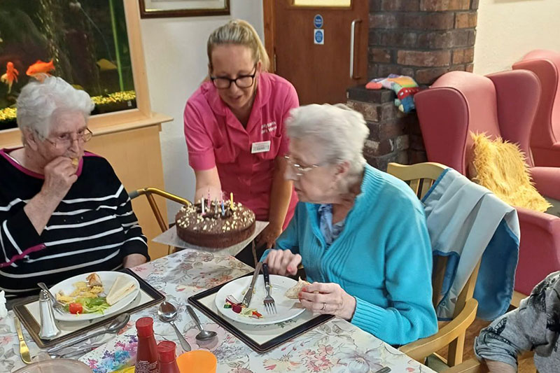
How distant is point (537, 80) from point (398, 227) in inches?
79.8

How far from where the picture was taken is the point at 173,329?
119cm

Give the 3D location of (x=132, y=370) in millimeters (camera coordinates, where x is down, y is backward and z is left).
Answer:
(381, -1006, 305)

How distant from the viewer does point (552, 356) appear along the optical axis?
1.18 meters

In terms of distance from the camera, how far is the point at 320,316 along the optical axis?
1.20 meters

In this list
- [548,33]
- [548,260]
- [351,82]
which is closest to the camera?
[548,260]

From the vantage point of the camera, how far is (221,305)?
1255mm

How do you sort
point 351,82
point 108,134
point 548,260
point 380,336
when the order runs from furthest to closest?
point 351,82 > point 108,134 > point 548,260 > point 380,336

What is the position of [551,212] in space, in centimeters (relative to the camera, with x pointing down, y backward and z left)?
(14, -263, -147)

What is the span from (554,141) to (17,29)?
10.9ft

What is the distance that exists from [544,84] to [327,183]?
2.62 metres

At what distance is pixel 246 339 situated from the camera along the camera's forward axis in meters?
1.12

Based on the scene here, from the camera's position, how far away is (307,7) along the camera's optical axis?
342 centimetres

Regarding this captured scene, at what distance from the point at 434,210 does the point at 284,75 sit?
2.54 meters

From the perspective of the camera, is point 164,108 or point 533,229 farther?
point 164,108

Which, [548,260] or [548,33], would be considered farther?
[548,33]

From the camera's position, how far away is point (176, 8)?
3.25m

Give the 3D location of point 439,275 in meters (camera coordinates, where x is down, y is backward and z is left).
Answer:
(0.26, -1.45, -0.47)

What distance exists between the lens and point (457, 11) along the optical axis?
2744 millimetres

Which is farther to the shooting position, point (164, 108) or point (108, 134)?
point (164, 108)

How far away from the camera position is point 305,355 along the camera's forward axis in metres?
1.07

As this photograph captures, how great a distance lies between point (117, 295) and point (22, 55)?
1700 millimetres

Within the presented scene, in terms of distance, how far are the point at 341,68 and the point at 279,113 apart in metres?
1.44
